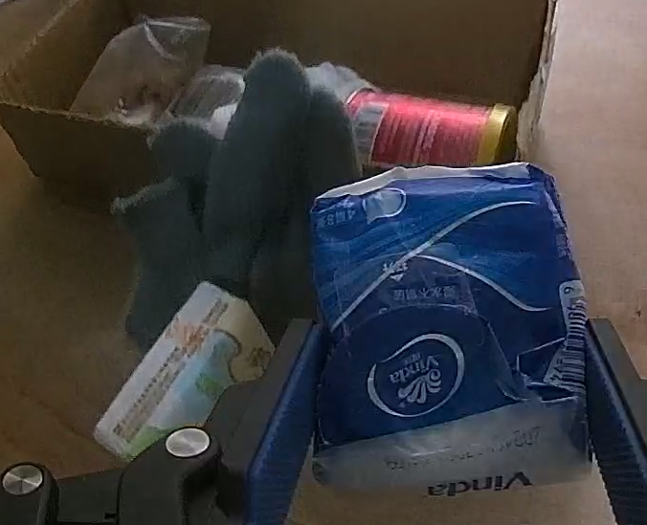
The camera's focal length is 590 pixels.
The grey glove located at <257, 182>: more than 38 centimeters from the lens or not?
Nope
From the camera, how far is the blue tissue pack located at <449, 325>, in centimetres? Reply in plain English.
I'd estimate 11.2 centimeters.
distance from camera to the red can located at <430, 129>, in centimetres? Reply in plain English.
The red can located at <430, 129> sits about 19.4 centimeters away.
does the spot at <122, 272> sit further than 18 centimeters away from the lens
Yep
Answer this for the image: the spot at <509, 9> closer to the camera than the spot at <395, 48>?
Yep
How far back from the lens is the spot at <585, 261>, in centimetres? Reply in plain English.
I'd estimate 21.8 centimeters.
